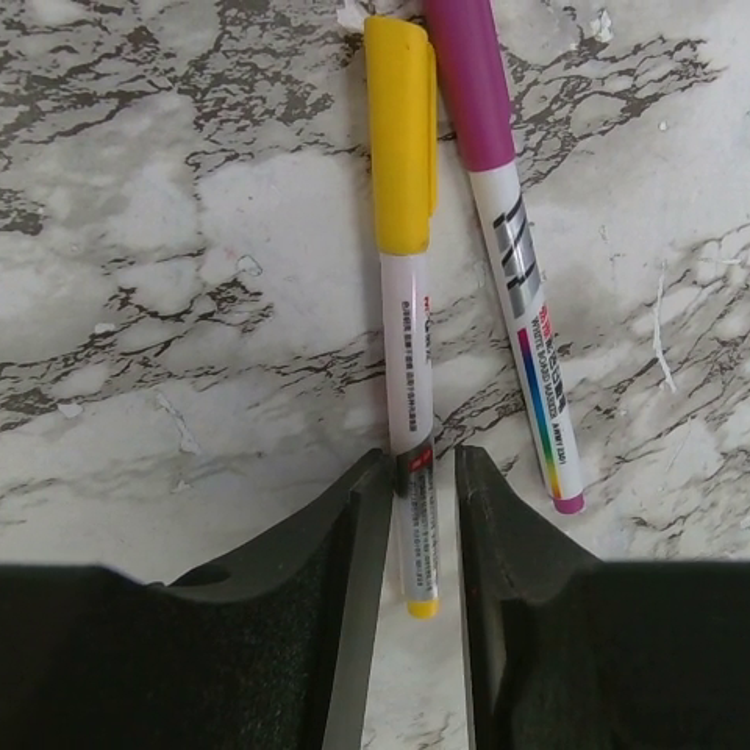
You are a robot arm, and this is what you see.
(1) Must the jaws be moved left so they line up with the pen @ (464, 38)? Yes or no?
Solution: no
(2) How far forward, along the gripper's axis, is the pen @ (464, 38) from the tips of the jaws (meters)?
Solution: Around 0.040 m forward.
